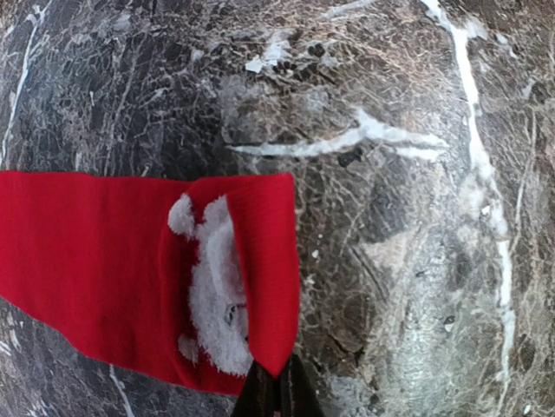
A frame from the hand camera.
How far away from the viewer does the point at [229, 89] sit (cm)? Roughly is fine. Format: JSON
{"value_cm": 10}
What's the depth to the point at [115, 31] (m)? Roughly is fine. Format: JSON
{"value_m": 0.11}
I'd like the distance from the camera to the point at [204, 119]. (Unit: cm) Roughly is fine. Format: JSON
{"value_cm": 10}
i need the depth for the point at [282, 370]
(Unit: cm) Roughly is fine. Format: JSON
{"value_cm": 8}
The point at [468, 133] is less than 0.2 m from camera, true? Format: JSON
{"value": true}
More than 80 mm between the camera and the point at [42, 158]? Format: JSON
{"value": true}
